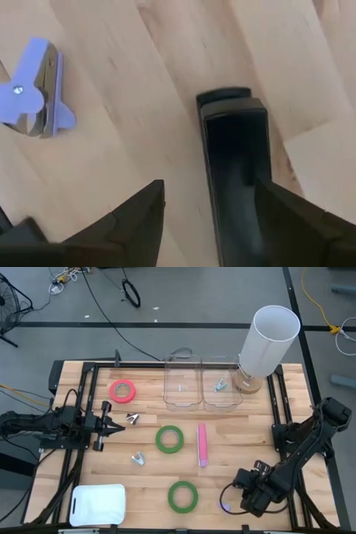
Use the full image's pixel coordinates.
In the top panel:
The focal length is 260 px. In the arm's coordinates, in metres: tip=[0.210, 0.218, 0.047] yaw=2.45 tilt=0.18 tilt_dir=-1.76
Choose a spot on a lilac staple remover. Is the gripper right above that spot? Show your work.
Lilac staple remover: pixel (26, 99)
Spot straight below the gripper: (212, 152)
Gap right in the picture ≈ -0.095 m
Gap up in the picture ≈ 0.037 m
Picture right, in the arm's axes = (cos(yaw), sin(yaw)) = (cos(2.45), sin(2.45)) = (-0.770, 0.638)
Picture up, in the arm's axes = (-sin(yaw), cos(yaw)) = (-0.638, -0.770)
Move = gap right * picture right + gap up * picture up = -0.095 * (-0.770, 0.638) + 0.037 * (-0.638, -0.770) = (0.050, -0.089) m
Target = tip + move = (0.210, 0.218) + (0.050, -0.089) = (0.260, 0.129) m
Distance to move = sqrt(0.050^2 + (-0.089)^2) = 0.102 m
Lined up (within 0.02 m)? 0.102 >= 0.02, so no
